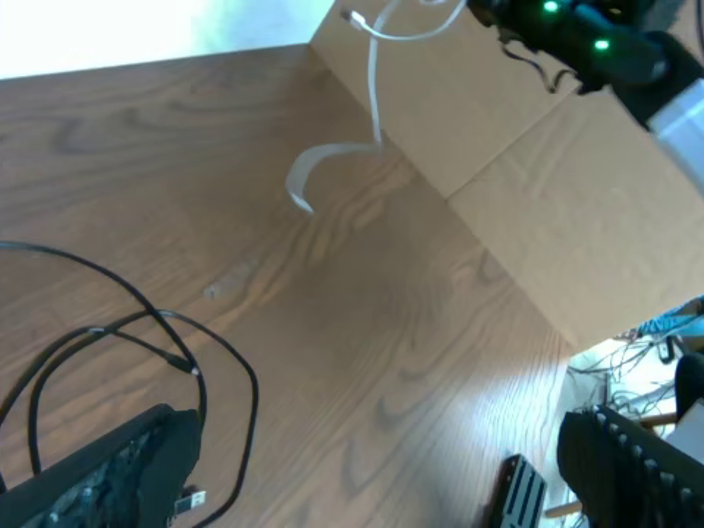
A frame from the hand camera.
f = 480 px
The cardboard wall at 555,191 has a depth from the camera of 32.5 in.
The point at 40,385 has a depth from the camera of 15.5 in.
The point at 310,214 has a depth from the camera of 27.0 in.
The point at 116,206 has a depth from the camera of 20.4 in.
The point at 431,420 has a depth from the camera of 24.4 in.
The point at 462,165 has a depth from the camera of 35.0 in.
